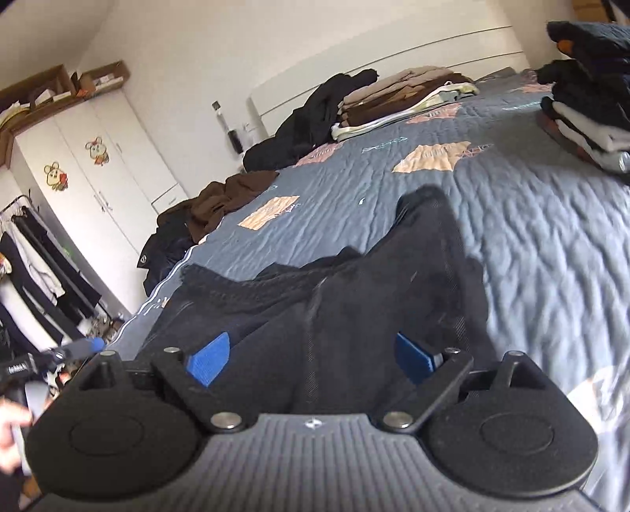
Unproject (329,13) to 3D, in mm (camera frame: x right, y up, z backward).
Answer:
(107, 1470, -1245)

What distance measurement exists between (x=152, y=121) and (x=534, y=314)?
2.763 metres

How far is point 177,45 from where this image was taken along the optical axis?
5.179ft

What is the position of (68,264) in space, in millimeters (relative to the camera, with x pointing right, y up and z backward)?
(-1604, 1, -1439)

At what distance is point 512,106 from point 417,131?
365mm

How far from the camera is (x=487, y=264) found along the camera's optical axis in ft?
1.041

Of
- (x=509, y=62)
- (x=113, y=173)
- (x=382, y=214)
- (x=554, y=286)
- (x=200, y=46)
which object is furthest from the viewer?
(x=113, y=173)

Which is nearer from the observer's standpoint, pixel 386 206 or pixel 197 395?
pixel 197 395

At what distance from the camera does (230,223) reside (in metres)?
1.011

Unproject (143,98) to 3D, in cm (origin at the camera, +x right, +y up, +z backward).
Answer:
(-145.3, 143.7, -192.6)

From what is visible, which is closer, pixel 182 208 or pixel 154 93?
pixel 182 208

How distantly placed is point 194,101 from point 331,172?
1641 mm

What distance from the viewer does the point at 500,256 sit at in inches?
12.31

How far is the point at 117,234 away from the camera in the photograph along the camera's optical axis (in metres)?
1.830

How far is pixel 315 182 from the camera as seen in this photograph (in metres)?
0.933

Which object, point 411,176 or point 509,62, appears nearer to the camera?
point 411,176

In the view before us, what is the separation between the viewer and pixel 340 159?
3.375 feet

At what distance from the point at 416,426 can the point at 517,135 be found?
0.757 metres

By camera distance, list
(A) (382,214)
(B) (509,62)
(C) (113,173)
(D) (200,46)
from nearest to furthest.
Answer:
(A) (382,214) < (B) (509,62) < (D) (200,46) < (C) (113,173)

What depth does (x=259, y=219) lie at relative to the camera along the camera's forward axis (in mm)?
884

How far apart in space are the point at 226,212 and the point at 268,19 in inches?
53.38

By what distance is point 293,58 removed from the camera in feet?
4.898

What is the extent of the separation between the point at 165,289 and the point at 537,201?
91.9 cm
